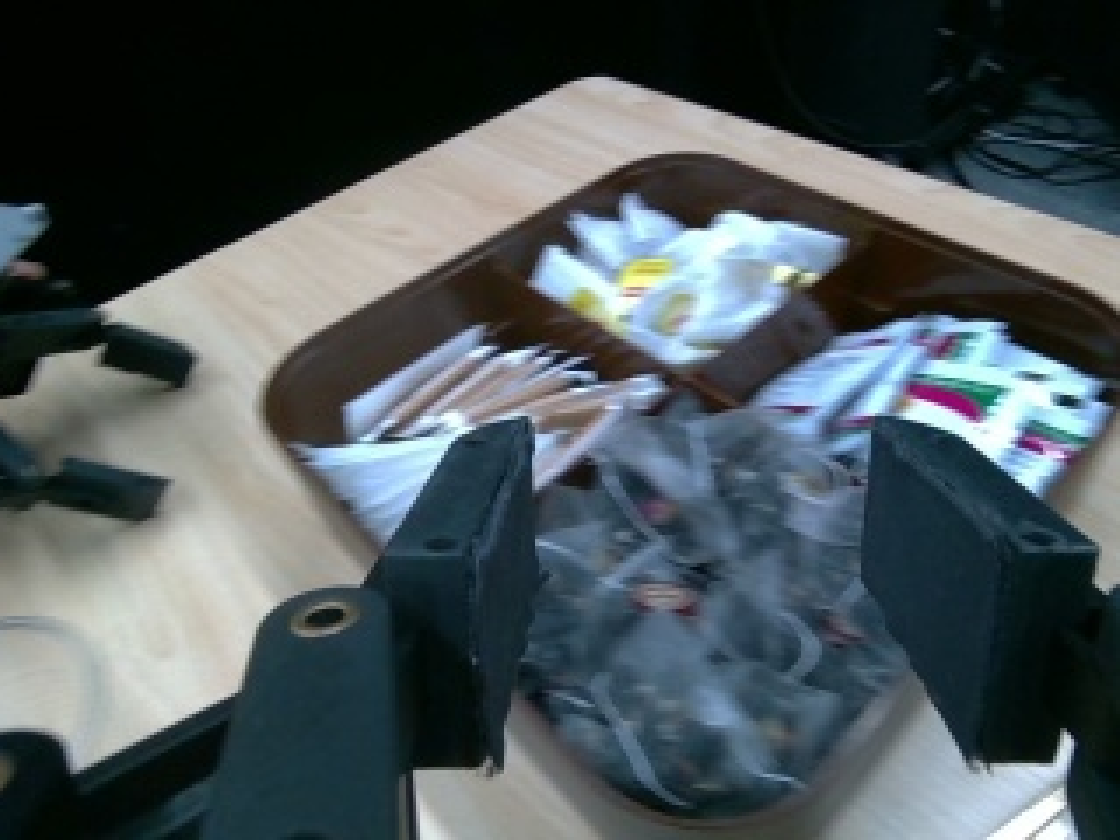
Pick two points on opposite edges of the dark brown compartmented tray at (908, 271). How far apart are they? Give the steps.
True size ~ 28.9 cm
Opposite edges: (355, 311), (1079, 289)
Size in the image = sqrt((1079 - 355)**2 + (311 - 289)**2) = 724 px
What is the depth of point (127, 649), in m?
0.286
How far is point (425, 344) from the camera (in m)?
0.337
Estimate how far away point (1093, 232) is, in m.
0.422
